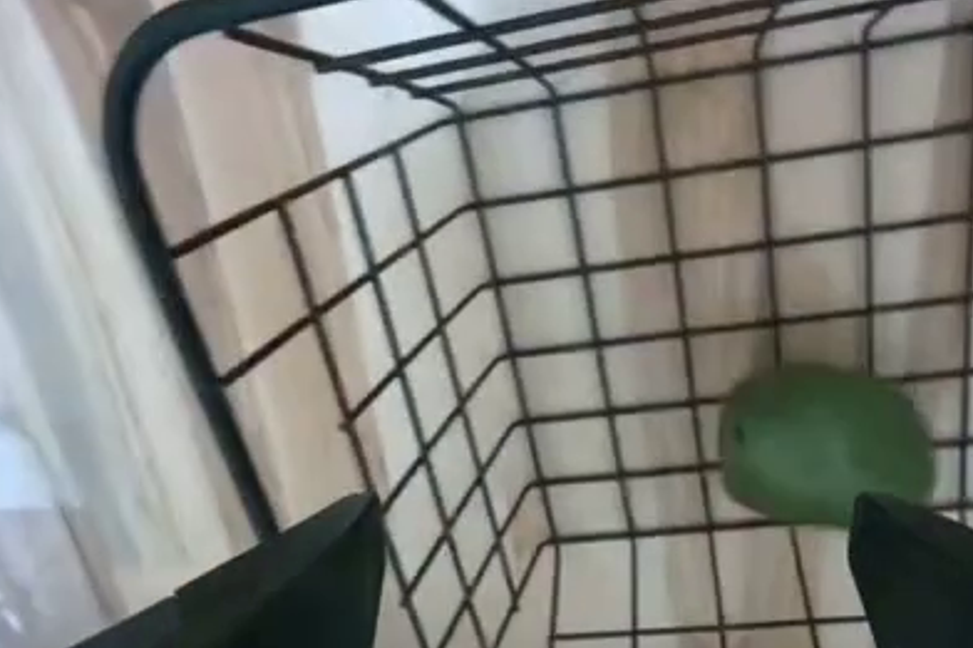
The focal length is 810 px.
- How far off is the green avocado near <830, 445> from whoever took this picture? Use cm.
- Roughly 22.7 cm.
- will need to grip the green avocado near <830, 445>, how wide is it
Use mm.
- It measures about 66 mm.
